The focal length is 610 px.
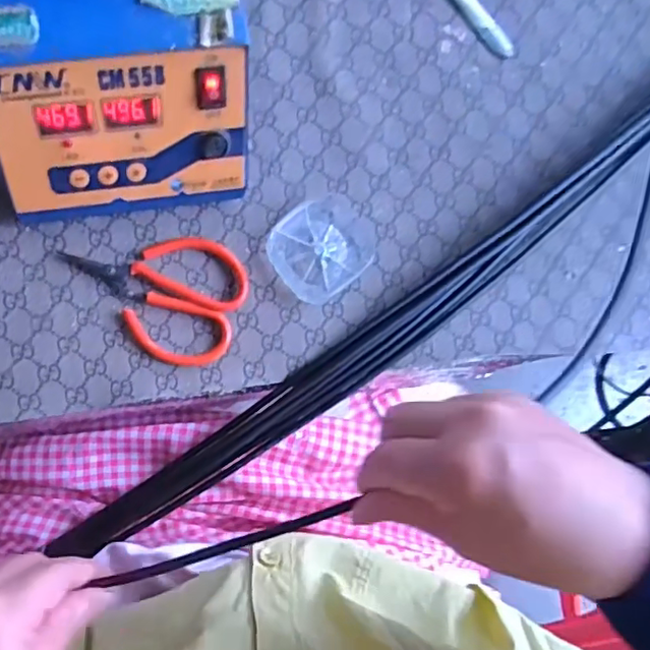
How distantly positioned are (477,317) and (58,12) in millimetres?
299

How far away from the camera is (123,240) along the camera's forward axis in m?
0.378

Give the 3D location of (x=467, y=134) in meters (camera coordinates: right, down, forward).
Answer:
(0.088, -0.119, 0.440)

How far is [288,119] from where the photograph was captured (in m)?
0.415

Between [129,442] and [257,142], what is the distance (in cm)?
21.3

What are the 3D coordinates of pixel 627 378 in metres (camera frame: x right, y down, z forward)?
(0.204, 0.042, 0.456)

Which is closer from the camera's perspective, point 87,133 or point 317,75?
point 87,133

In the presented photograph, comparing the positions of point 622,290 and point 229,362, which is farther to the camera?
point 622,290

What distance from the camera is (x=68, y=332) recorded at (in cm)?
36.1

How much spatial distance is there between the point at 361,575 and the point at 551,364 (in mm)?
201

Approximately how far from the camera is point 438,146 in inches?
17.13

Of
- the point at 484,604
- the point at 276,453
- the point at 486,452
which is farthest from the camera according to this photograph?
the point at 276,453

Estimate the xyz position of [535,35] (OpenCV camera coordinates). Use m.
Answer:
(0.130, -0.182, 0.455)

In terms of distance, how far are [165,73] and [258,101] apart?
0.099m

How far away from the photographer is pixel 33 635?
0.233 m

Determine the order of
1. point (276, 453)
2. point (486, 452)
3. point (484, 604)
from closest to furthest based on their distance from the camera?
point (486, 452)
point (484, 604)
point (276, 453)

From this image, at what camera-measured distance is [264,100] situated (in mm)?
412

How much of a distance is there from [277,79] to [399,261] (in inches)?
5.46

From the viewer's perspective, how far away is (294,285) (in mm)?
402

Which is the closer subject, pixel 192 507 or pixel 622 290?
pixel 192 507

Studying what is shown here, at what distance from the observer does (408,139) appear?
0.431 metres

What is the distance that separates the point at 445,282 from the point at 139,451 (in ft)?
0.763

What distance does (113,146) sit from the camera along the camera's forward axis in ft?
1.094
